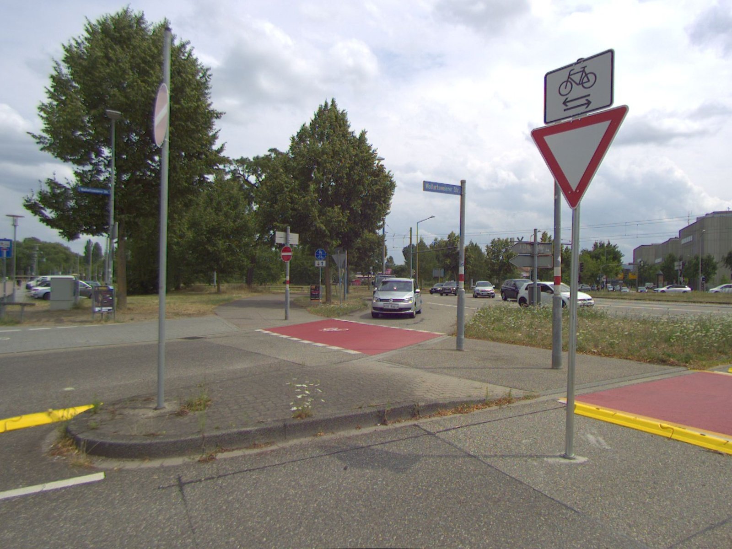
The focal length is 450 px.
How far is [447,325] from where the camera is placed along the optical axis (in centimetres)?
1379

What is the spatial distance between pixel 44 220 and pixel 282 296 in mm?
15684

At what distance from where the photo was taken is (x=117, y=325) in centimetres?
1358

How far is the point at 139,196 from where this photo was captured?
62.3ft

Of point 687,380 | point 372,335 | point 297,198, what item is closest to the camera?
point 687,380

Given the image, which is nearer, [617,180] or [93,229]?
[617,180]

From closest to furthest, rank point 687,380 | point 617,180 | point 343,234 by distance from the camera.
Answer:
point 617,180 < point 687,380 < point 343,234

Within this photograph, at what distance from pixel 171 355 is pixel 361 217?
730 inches

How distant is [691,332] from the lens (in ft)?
30.8

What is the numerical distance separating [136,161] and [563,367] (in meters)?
17.1

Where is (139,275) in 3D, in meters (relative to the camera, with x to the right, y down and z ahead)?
(-20.48, 0.07, 41.35)

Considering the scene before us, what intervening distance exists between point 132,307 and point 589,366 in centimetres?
1758

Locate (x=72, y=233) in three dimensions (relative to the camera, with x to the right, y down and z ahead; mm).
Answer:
(-11573, -1565, 18111)

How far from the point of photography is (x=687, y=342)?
29.3 ft

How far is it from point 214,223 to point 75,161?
59.8ft

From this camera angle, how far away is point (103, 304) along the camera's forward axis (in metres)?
15.7

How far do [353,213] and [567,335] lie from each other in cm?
1730

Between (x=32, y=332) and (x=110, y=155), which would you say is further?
(x=110, y=155)

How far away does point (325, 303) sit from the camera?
79.6ft

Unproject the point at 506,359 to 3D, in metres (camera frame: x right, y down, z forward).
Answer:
(2.55, 1.49, 8.11)

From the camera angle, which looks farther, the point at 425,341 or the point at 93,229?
the point at 93,229

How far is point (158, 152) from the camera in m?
4.51

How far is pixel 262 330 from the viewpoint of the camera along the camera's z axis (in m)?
13.0
